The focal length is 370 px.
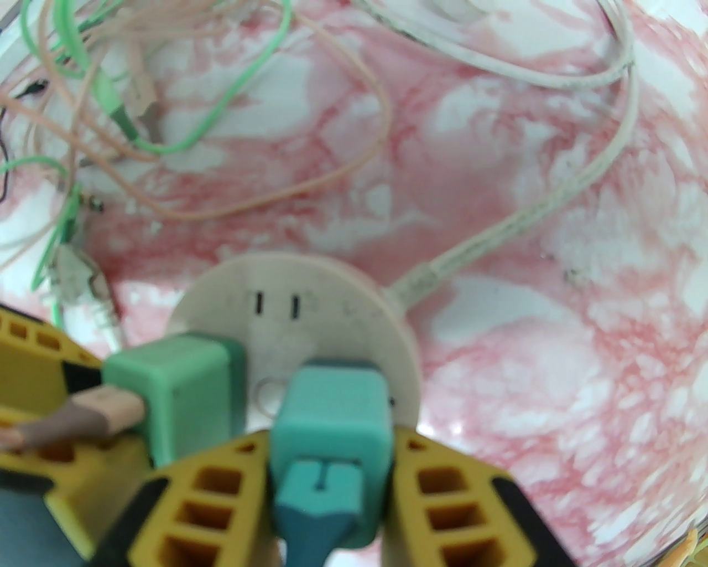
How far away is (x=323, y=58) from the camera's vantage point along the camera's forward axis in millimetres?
149

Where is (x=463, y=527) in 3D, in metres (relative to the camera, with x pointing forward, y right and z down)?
(0.057, 0.027, 0.053)

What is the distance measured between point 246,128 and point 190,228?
0.052 metres

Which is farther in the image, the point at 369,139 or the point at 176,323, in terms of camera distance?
the point at 369,139

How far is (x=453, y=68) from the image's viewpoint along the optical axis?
0.144 m

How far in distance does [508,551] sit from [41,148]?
0.915 feet

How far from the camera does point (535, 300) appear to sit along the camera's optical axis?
0.147m

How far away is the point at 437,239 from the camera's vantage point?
15.0 centimetres

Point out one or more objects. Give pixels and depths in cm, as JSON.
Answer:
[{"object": "teal plug", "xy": [331, 410], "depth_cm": 7.5}, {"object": "green plug", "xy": [178, 381], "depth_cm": 8.3}, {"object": "round white socket", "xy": [331, 294], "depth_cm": 11.3}]

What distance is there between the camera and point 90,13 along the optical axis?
0.159 m

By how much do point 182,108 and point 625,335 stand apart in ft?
0.834

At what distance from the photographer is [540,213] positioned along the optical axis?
14.4 centimetres

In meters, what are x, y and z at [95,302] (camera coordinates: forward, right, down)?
(0.151, -0.114, 0.016)

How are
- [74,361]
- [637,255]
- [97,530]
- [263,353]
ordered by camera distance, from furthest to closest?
[637,255] > [263,353] > [74,361] > [97,530]

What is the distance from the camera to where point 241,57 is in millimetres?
153

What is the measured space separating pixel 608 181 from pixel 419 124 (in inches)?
4.02

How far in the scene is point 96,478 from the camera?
0.178 feet

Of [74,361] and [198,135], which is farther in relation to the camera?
[198,135]
